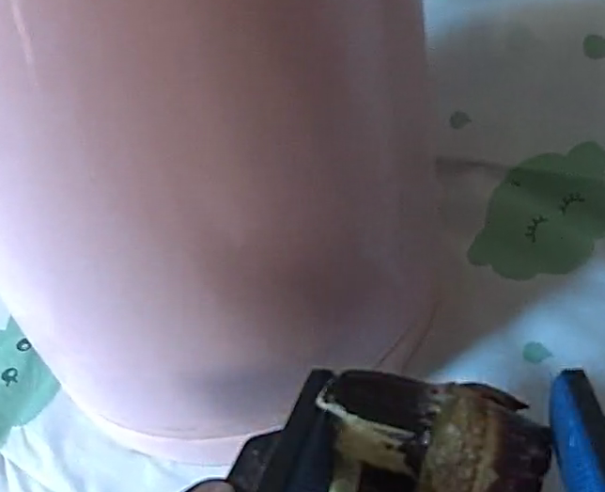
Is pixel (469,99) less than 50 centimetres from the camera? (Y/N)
Y.
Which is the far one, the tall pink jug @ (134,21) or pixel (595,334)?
Pixel (595,334).
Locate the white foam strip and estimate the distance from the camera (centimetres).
No white foam strip visible.
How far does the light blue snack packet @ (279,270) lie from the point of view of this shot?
No light blue snack packet in this image.
